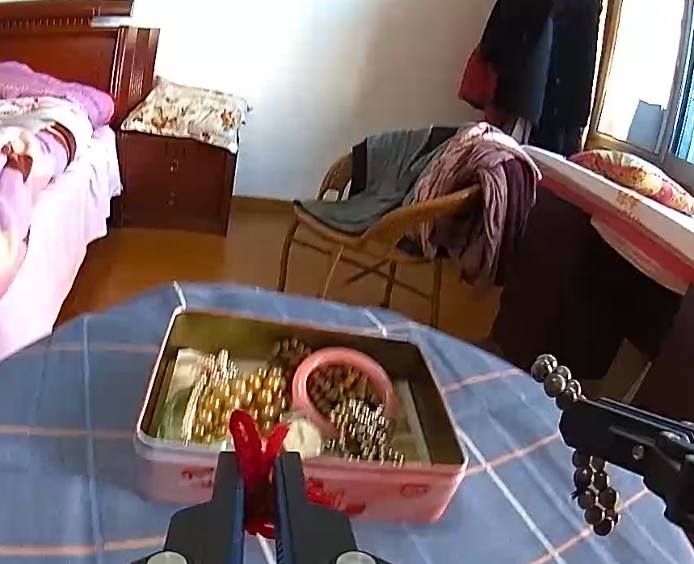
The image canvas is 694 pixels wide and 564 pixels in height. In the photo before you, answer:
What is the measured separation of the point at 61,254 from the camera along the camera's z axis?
1.15 m

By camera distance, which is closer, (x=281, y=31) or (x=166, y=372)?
(x=166, y=372)

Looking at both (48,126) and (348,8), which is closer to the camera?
(48,126)

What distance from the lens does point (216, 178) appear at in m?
2.14

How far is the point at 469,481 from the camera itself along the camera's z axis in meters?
0.34

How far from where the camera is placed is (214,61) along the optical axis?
227.0 centimetres

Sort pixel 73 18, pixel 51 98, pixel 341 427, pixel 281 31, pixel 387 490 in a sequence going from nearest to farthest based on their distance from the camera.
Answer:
pixel 387 490
pixel 341 427
pixel 51 98
pixel 73 18
pixel 281 31

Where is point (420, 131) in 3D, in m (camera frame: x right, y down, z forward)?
(0.265, -0.517, 1.652)

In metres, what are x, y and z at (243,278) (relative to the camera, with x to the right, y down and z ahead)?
(-0.407, -0.016, 1.941)

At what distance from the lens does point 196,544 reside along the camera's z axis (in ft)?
0.24

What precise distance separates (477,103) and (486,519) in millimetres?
2404

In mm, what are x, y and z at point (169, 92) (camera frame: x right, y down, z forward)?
(-774, -891, 2065)

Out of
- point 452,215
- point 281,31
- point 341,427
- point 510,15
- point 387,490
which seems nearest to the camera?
point 387,490

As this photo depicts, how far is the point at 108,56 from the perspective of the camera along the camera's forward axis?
1.92 m

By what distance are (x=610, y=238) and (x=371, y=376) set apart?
1.29 meters

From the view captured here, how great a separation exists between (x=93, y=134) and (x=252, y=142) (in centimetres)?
92.6

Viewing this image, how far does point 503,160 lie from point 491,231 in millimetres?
200

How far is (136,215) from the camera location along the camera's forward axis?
83.12 inches

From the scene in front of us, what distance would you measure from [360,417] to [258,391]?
0.07 meters

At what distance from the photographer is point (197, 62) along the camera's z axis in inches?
88.36

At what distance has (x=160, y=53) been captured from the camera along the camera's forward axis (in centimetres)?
216.7

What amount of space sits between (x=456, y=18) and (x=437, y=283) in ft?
6.12

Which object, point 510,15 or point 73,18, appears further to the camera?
point 510,15
